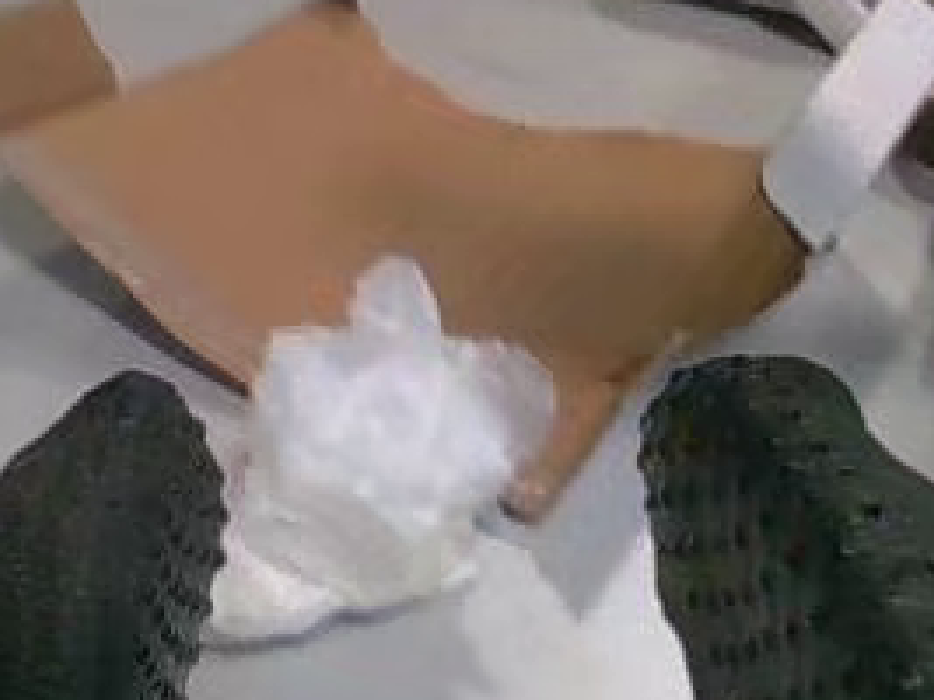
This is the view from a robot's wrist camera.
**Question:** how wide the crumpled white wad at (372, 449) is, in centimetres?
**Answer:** 4.7 centimetres.

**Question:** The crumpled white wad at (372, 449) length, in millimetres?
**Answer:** 66 millimetres.

